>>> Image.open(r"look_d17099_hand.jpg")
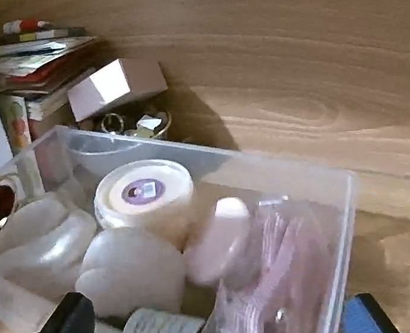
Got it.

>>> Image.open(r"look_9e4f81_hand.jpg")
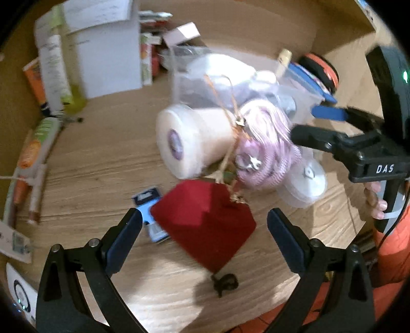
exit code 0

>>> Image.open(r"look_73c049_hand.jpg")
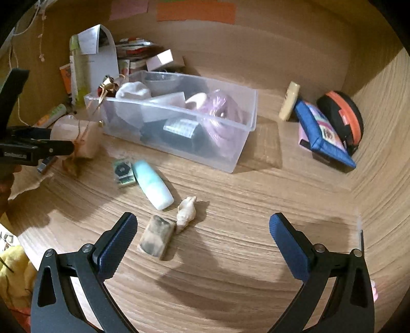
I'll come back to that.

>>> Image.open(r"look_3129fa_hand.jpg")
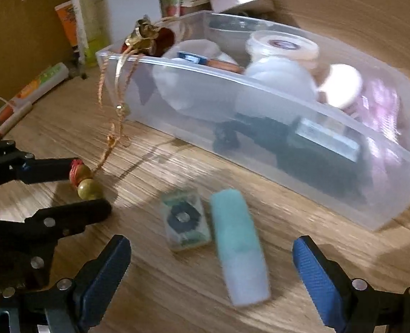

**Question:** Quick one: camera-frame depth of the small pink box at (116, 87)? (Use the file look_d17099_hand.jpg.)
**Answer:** Roughly 317 mm.

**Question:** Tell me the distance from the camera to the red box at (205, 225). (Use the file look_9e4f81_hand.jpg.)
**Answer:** Roughly 117 mm.

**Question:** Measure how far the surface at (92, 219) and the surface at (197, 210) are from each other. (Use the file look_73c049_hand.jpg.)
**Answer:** Roughly 118 mm.

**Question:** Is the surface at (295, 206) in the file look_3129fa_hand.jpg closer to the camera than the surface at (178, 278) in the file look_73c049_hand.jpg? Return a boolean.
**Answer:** False

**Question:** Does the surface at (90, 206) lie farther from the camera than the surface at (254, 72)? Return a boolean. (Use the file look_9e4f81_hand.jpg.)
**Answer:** False

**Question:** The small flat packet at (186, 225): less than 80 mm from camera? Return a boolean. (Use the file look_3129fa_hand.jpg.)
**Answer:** False

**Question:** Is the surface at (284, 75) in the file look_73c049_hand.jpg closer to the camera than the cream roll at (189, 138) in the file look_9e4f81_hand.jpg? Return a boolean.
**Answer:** False

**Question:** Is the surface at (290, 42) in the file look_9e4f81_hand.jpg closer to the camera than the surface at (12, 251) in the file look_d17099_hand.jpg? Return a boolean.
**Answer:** False

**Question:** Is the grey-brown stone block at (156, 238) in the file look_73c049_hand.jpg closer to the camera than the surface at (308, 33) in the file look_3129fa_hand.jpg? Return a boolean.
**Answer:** True

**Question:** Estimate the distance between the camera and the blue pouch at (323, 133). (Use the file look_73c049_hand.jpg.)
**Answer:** Roughly 211 mm.

